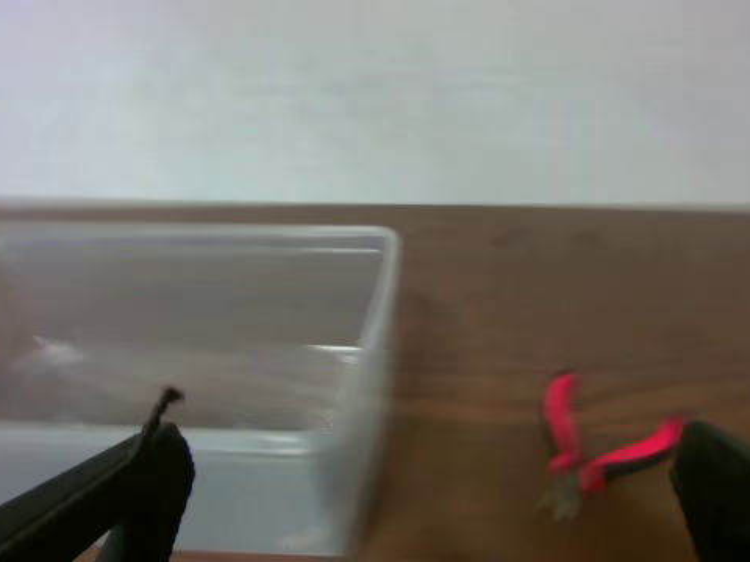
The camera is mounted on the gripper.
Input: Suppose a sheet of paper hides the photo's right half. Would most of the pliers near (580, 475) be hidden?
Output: yes
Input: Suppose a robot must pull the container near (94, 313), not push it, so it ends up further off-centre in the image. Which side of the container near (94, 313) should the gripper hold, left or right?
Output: left
